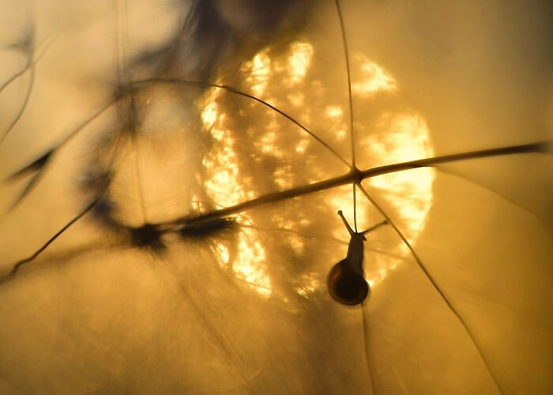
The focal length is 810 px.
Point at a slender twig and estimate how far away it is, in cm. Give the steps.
Position in the image: (359, 179)
Opposite edges: (163, 223), (548, 141)
Apparent size = sqrt((548 - 163)**2 + (223 - 141)**2) = 394 px
Physical size ~ 8.0 cm
Distance from the camera = focal length * physical size / apparent size = 810 * 8.0 / 394 = 16.4 cm
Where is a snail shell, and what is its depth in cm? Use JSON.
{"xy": [347, 284], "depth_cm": 16.0}
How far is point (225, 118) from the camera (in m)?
0.17
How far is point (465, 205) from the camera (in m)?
0.16
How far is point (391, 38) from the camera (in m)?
0.17
